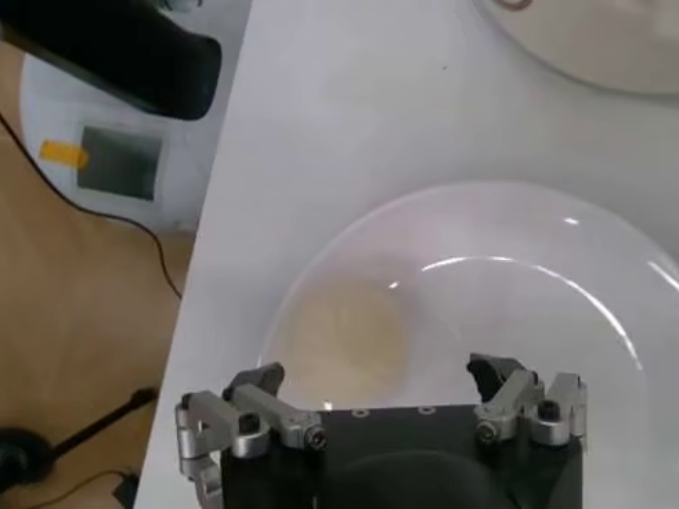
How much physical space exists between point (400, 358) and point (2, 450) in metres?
1.13

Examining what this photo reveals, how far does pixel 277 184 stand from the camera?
1.107 ft

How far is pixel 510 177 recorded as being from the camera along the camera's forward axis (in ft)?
1.07

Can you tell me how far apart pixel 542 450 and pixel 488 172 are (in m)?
0.23

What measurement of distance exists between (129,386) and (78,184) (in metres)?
0.50

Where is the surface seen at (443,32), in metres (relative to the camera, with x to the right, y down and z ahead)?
(0.078, -0.167, 0.342)

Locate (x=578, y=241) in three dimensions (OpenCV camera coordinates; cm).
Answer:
(16.1, -0.9, 30.1)

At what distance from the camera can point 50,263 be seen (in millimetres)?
1132

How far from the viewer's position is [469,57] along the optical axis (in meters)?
0.34

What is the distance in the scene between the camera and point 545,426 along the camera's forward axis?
142 mm

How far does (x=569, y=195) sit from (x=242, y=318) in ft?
0.79

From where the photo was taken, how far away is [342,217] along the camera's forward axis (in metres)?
0.33

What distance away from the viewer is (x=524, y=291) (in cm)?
30.7

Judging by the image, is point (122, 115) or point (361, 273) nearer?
point (361, 273)

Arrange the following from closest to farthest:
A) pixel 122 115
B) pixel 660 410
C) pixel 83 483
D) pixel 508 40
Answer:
pixel 660 410 < pixel 508 40 < pixel 122 115 < pixel 83 483

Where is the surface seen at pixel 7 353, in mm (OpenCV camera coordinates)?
(-810, 242, 1122)

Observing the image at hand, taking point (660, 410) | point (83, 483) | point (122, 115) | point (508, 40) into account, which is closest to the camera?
point (660, 410)

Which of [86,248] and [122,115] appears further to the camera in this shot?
[86,248]

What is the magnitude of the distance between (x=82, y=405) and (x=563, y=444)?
121.4cm

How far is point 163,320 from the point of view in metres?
1.10

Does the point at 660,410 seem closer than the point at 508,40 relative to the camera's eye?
Yes

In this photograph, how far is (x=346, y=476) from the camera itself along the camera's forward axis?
13.0cm
